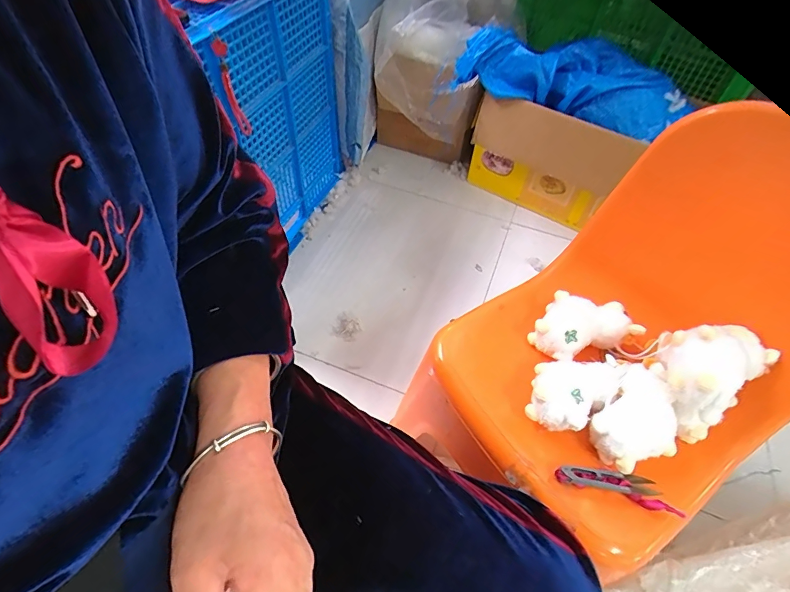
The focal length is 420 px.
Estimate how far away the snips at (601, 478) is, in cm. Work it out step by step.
Opposite edges: (555, 474), (658, 491)
Real size ≈ 10.9 cm
Size in the image = √((658 - 555)² + (491 - 474)²) = 104 px
Distance = focal length × real size / size in the image = 420 × 10.9 / 104 = 44.0 cm
